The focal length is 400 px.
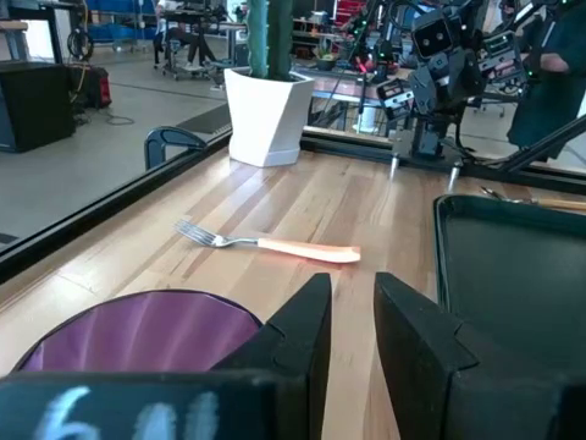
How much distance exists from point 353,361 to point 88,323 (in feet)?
0.647

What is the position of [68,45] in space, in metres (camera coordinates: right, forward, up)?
(-2.335, 4.284, 1.820)

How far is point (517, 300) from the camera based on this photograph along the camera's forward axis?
0.373 m

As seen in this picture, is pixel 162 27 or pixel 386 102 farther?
pixel 162 27

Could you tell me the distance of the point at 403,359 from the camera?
7.8 cm

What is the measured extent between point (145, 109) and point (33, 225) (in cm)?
264.9

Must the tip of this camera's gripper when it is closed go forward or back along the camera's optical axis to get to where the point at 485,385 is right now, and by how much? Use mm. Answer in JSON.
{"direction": "back", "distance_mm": 60}

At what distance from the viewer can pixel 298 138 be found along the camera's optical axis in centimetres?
68.6

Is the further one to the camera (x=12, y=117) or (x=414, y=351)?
(x=12, y=117)

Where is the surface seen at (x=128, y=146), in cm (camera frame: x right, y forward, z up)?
(-136.0, 338.7, 61.4)

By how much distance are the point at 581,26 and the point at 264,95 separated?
170.3cm

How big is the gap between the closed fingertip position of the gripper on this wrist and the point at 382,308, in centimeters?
1.8

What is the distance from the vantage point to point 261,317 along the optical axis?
33.7cm

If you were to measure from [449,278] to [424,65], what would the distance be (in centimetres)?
29.5

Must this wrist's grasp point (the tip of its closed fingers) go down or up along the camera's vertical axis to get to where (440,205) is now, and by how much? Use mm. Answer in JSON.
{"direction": "up", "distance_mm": 39}

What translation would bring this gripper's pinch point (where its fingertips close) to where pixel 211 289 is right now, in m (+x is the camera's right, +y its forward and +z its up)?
(-0.092, 0.260, -0.044)

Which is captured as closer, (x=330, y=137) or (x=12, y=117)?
(x=330, y=137)

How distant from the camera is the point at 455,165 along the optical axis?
2.253ft

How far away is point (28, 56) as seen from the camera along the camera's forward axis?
3664 mm

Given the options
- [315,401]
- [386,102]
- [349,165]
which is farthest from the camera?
[349,165]

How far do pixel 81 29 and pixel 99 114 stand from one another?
109.2cm

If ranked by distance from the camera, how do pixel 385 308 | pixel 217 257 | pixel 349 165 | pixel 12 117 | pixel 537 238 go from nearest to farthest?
1. pixel 385 308
2. pixel 217 257
3. pixel 537 238
4. pixel 349 165
5. pixel 12 117

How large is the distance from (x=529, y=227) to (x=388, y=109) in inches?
10.17

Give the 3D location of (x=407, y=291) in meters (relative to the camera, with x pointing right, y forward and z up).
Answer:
(0.027, 0.090, -0.017)

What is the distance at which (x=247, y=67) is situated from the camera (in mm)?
684

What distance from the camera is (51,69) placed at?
3.177 meters

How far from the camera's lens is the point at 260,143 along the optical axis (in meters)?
0.654
